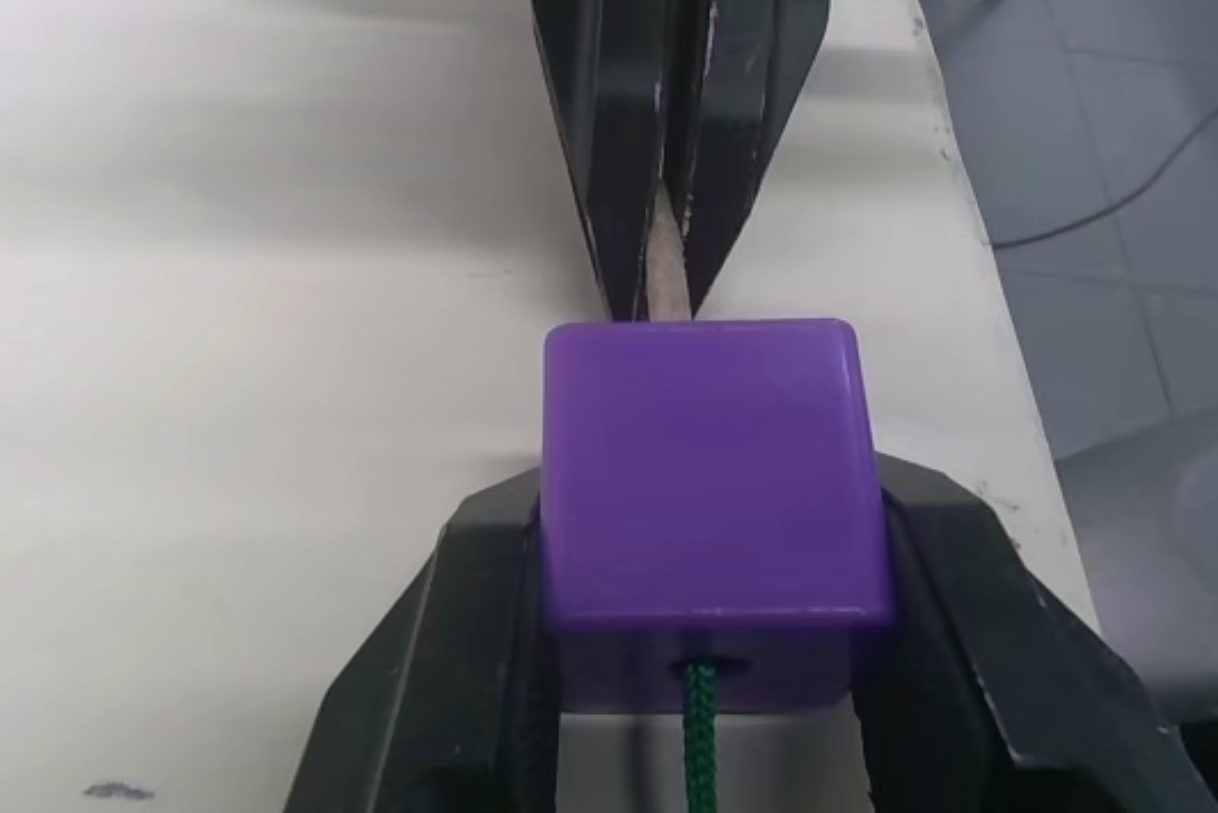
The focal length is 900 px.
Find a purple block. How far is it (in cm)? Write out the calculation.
Pixel: (713, 502)
Edges: (541, 518), (882, 514)
Size in the image = sqrt((882 - 541)^2 + (518 - 514)^2) = 341 px
Actual size ≈ 2.8 cm
Depth = focal length * actual size / size in the image = 900 * 2.8 / 341 = 7.4 cm
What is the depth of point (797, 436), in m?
0.078
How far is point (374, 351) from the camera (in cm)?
11.3
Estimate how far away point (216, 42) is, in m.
0.141
